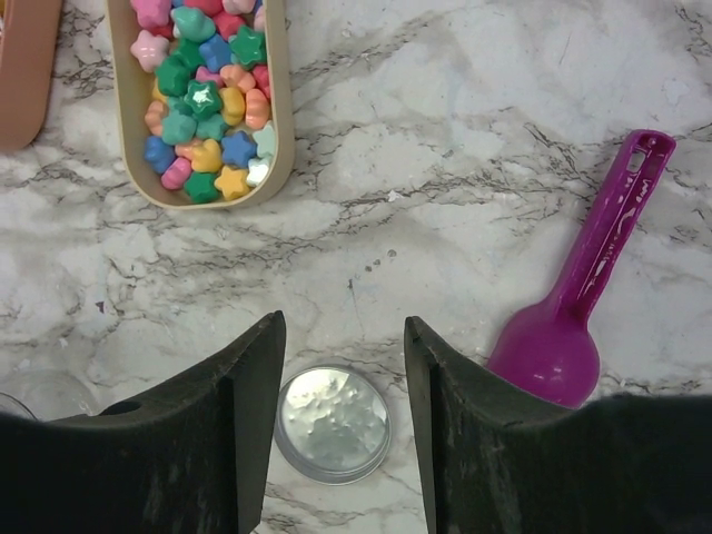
Report the depth value at the purple scoop seen at (x=591, y=277). (Unit: centimetres)
25
How far does pixel (x=79, y=63) lie from the point of view of this shot (centimetres)?
31
camera to the oval tray seen at (x=279, y=112) distance pls
(Unit: centimetres)
26
Depth-wise, which is further back, pixel (x=515, y=20) or pixel (x=412, y=464)?
pixel (x=412, y=464)
Can you tell how far pixel (x=393, y=180) is from the camera (centimetres)?
29
What distance separates pixel (x=384, y=423) from the camera (centimetres)?
31
Estimate depth: pixel (x=376, y=137). (Unit: centimetres)
29
